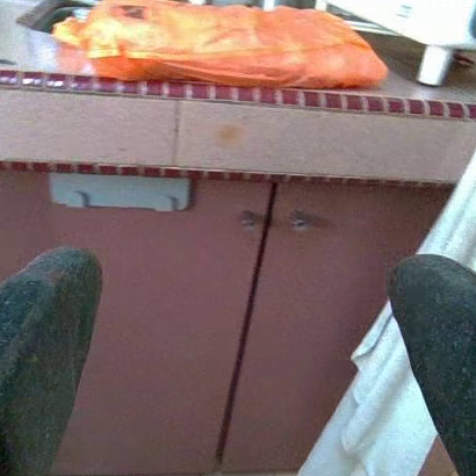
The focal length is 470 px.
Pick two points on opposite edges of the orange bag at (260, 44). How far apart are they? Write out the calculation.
Physical size ≈ 32.1 cm
Edge pixels: (52, 34), (374, 51)
Size in the image = √((374 − 52)² + (51 − 34)²) = 322 px
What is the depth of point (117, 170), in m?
0.433
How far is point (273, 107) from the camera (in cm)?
41.1
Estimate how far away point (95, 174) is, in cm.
48.0
